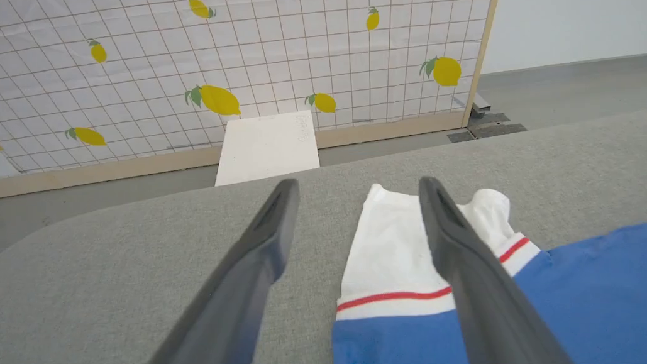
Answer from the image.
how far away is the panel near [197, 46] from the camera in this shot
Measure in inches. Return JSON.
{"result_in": 26.3}
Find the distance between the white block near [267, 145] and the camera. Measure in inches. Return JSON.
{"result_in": 28.8}
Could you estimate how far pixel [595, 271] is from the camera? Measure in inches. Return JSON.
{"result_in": 8.4}
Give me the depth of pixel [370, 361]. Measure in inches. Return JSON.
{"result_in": 7.6}
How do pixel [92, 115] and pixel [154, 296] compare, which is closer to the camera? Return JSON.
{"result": "pixel [154, 296]"}
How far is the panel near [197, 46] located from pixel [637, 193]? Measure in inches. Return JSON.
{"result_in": 30.2}
